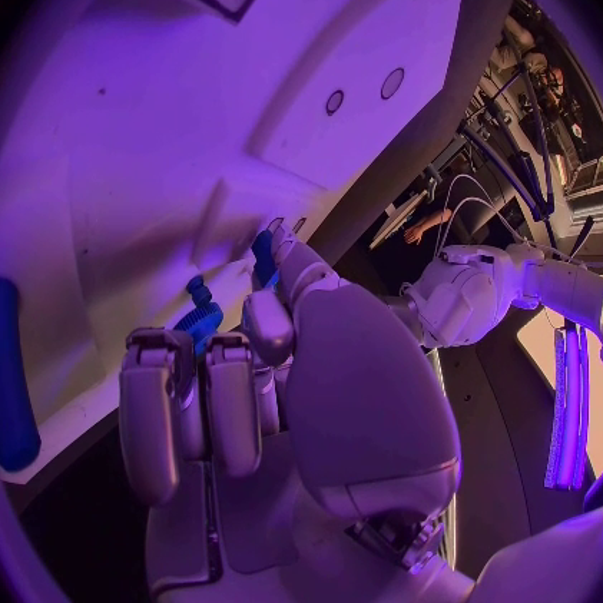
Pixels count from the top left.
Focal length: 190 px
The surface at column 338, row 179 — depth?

6.2 inches

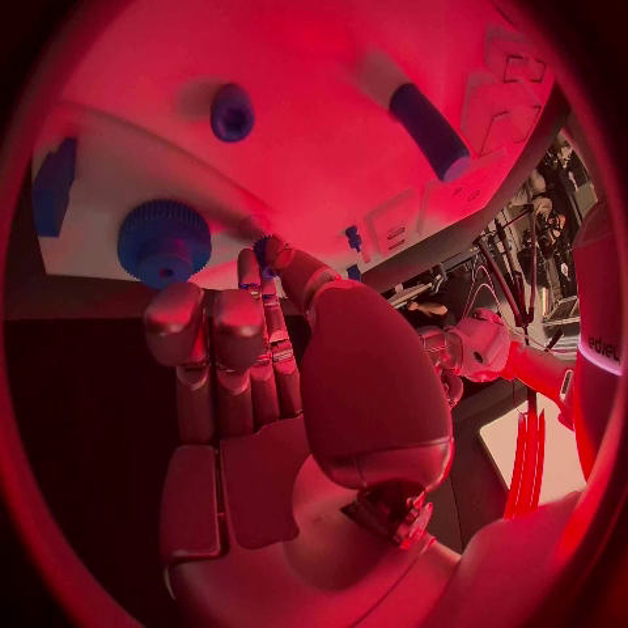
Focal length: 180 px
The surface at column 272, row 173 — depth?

3.3 inches

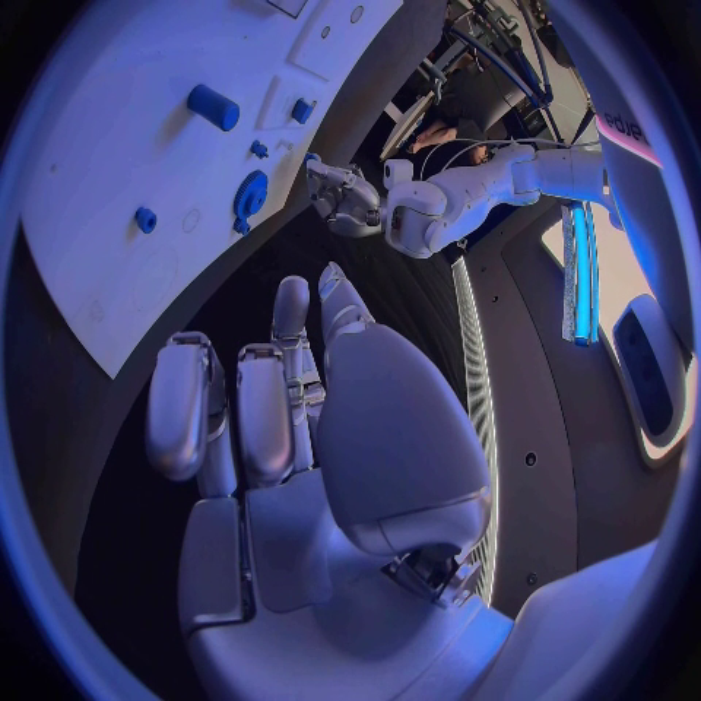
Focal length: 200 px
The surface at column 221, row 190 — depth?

6.5 inches

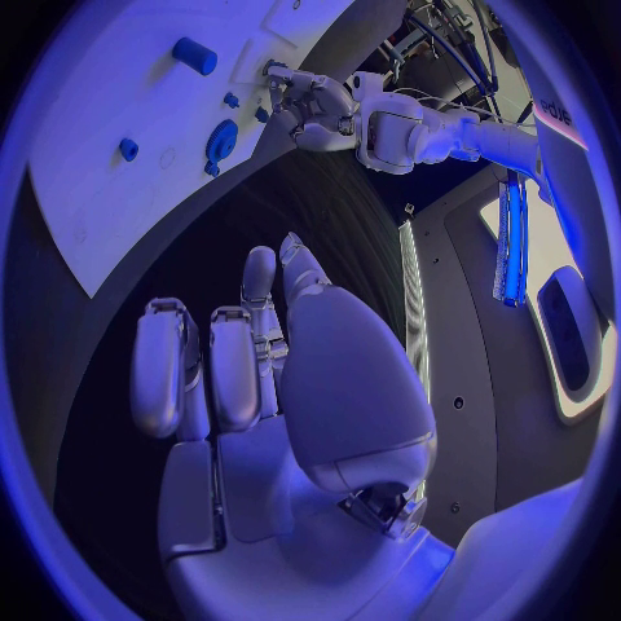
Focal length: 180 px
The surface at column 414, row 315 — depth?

69.5 inches

